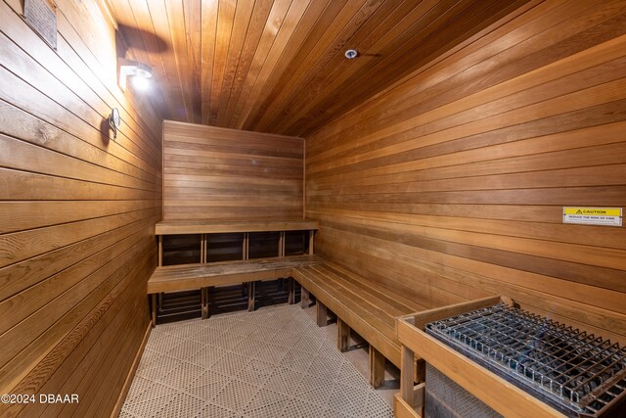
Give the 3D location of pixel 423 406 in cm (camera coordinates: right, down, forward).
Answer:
(58, 105, 137)

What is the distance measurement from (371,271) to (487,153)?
1587mm

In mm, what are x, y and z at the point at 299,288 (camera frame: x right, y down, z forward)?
(-212, 1274, 4133)

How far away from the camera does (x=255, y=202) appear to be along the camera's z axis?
426 centimetres

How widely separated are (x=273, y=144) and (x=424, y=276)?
3179 millimetres

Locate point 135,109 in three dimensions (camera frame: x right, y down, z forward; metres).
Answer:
(-1.57, -0.88, 2.28)

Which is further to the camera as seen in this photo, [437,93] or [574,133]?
[437,93]

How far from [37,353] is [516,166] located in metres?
2.38

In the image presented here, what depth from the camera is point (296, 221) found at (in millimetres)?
3906

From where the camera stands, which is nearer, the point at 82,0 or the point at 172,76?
the point at 82,0

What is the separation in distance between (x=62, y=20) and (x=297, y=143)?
3485 mm

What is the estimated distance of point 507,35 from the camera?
1555 mm

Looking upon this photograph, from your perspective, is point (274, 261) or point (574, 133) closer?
point (574, 133)

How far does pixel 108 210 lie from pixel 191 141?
2505mm

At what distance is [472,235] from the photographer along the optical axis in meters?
1.75

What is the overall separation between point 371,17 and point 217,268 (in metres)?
3.10

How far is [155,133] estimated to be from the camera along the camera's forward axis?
320cm

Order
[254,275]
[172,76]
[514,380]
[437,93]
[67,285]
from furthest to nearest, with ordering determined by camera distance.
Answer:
[254,275] → [172,76] → [437,93] → [67,285] → [514,380]

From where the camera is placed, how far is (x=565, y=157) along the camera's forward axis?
1305 mm

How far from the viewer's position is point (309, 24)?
170cm

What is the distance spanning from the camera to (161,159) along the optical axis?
3.65 m

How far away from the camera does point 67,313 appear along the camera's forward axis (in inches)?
44.4

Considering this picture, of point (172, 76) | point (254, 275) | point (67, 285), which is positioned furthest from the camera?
point (254, 275)
